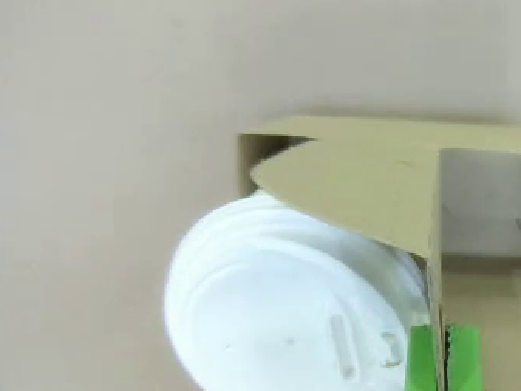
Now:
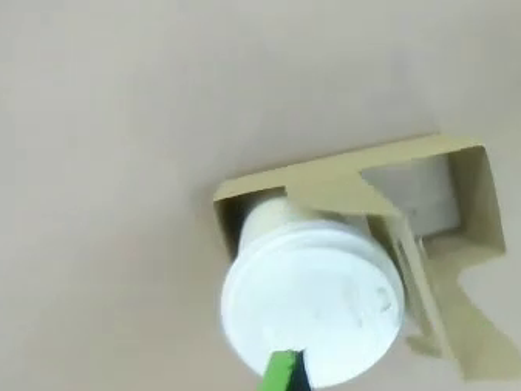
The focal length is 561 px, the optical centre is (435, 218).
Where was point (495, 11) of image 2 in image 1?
out of view
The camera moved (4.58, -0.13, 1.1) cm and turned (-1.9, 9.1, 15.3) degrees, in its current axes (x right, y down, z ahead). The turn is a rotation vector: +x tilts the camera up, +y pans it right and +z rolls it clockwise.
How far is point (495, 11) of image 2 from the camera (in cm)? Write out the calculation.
Match in image 1: out of view, so can't triangulate
Depth ≈ 44.0 cm
